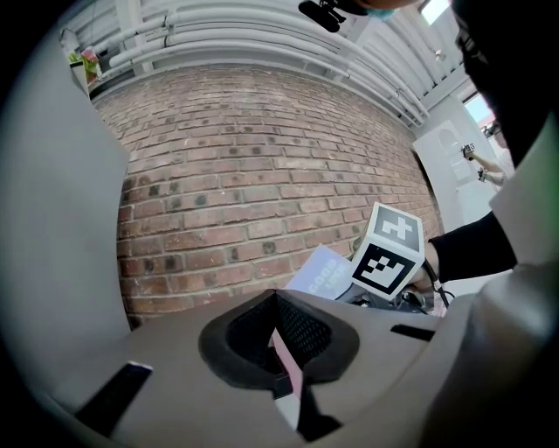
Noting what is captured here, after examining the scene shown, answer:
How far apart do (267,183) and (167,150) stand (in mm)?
406

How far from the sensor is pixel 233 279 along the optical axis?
34.6cm

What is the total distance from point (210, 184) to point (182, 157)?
0.541ft

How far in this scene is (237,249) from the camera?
36.6 cm

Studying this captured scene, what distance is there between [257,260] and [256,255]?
0.01m

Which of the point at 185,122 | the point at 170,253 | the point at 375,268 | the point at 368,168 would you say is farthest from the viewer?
the point at 368,168

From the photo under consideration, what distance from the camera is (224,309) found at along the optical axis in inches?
2.60

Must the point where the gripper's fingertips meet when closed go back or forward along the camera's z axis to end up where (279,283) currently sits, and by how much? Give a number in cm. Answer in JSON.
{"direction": "forward", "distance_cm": 26.7}

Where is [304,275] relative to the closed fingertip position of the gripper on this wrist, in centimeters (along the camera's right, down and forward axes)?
(4.8, 5.7, 16.0)

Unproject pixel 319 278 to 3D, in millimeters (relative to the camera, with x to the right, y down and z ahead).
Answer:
(84, 113, 253)

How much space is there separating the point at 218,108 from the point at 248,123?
18.3 cm

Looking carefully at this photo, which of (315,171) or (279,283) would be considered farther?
(315,171)

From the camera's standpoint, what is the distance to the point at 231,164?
41.7 centimetres

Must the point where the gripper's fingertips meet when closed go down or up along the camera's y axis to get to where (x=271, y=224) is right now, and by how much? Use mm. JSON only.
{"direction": "up", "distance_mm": 51}

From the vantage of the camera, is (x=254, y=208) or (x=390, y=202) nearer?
(x=254, y=208)

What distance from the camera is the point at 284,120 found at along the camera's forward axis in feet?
1.75

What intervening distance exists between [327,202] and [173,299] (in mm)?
606

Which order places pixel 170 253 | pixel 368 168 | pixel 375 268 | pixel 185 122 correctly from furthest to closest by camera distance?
pixel 368 168
pixel 185 122
pixel 170 253
pixel 375 268

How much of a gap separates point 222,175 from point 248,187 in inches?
3.85

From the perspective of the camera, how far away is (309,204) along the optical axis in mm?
462

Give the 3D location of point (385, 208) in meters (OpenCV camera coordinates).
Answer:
(0.129, -0.018, 0.133)

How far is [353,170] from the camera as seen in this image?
0.58 meters

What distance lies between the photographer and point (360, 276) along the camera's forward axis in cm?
12.9

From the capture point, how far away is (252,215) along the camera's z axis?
39.8cm

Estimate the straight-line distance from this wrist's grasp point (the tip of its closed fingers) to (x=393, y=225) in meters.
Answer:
0.12

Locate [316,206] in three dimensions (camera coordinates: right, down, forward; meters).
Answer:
(0.140, -0.061, 0.468)

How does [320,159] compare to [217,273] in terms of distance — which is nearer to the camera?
[217,273]
